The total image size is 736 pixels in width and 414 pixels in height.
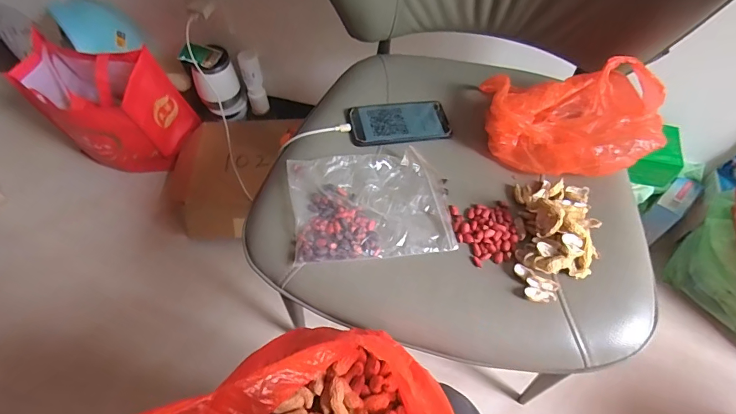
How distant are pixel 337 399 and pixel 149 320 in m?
0.731

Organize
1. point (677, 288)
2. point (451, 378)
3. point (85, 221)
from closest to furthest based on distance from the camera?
point (451, 378) < point (677, 288) < point (85, 221)

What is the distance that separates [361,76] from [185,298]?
0.628 metres

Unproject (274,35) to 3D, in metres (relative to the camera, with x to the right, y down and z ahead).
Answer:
(-0.214, -0.390, 0.964)

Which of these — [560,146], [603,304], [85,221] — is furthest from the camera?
[85,221]

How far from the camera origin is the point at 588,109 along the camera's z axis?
547 millimetres

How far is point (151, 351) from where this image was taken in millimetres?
917

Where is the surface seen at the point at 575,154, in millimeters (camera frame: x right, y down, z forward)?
(253, -65, 519)

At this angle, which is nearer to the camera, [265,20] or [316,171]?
[316,171]

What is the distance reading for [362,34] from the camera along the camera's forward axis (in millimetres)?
642

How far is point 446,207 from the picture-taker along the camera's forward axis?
51.3cm

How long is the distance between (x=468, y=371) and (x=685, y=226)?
571 mm

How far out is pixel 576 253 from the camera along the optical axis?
1.487ft

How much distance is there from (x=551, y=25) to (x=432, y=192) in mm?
318

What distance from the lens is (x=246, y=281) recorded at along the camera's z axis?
915 mm

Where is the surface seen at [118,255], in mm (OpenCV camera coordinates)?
(-680, 132, 1157)

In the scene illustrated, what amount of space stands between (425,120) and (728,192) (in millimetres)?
632

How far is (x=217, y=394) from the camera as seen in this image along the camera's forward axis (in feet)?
1.103

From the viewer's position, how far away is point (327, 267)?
475 millimetres

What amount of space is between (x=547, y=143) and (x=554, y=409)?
525mm

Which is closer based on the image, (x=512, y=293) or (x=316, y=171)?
(x=512, y=293)

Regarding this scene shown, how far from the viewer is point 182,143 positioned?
3.469ft

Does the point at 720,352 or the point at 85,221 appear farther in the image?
the point at 85,221
